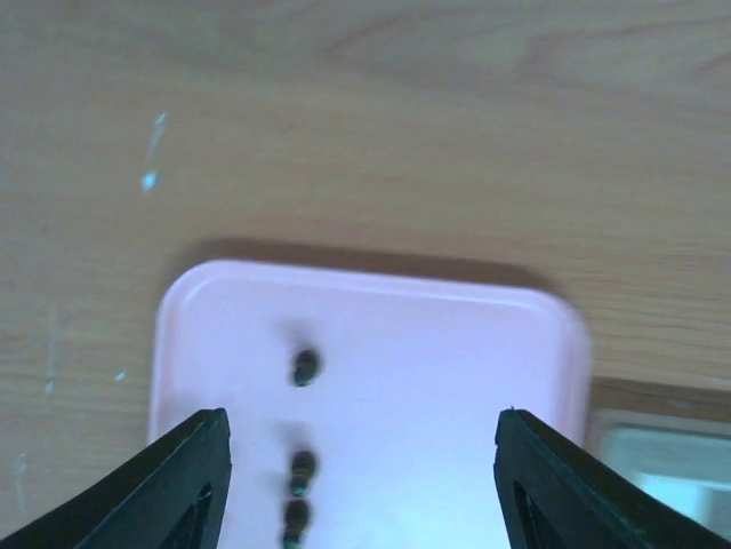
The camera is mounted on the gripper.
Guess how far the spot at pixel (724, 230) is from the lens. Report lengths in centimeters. About 23.5 cm.
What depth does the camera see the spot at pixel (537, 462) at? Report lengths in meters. About 0.074 m.
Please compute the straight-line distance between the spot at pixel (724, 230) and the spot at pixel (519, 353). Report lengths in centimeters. About 12.7 cm.
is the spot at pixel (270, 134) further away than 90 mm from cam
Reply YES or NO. YES.
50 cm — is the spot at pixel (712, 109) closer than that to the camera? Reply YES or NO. YES.
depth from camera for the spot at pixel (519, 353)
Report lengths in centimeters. About 23.6 cm.
